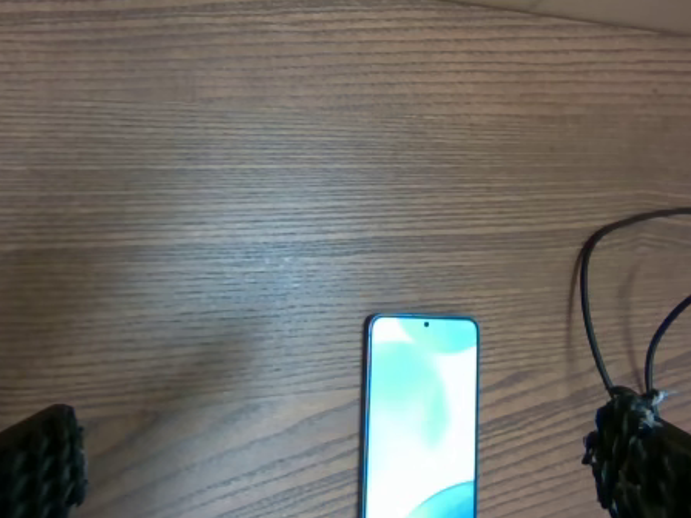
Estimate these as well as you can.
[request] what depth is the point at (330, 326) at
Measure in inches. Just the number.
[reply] 11.9
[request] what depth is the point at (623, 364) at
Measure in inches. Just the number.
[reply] 14.7
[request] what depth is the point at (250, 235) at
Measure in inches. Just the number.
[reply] 11.4
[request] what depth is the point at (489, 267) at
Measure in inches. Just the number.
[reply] 13.4
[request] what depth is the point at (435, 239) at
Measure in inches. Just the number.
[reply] 13.0
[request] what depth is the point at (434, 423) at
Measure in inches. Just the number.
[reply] 12.2
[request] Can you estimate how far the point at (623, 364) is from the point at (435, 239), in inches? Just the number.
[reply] 7.0
